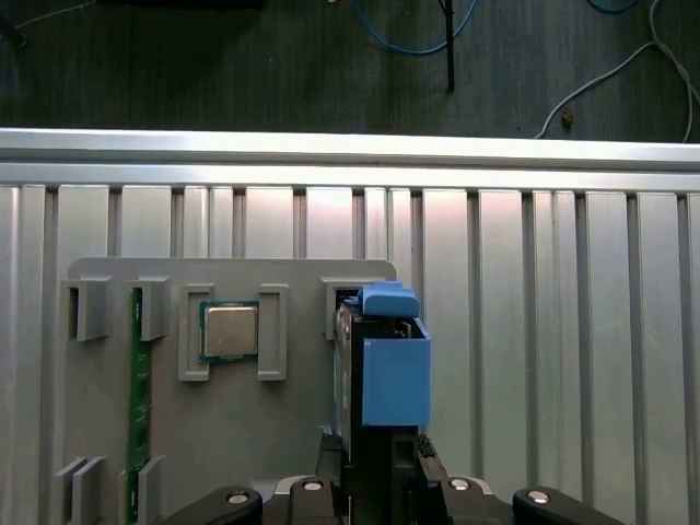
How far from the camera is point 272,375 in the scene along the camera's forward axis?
0.264m

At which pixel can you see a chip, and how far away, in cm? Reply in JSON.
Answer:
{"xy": [231, 331], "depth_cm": 26.3}

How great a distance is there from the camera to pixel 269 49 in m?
1.125

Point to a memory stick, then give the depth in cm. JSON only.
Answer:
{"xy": [137, 383], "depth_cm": 24.6}

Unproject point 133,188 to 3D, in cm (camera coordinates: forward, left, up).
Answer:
(27.6, 13.9, 5.1)

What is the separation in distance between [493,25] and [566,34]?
210 mm

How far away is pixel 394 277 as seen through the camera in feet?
0.930

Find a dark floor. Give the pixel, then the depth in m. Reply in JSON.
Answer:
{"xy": [220, 66], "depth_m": 1.113}

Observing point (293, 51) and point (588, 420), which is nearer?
point (588, 420)

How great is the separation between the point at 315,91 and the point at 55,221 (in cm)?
96.2

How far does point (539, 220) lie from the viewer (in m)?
0.302

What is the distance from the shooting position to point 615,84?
1.203 metres

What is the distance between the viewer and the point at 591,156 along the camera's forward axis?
0.305 meters

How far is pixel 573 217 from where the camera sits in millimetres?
305

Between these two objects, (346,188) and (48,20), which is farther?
(48,20)

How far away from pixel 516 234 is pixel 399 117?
92.1 cm

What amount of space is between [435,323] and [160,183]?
203 mm

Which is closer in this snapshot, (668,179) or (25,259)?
(25,259)

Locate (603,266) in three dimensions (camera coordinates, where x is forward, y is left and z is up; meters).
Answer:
(0.305, -0.180, 0.001)

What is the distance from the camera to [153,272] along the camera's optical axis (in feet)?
0.884
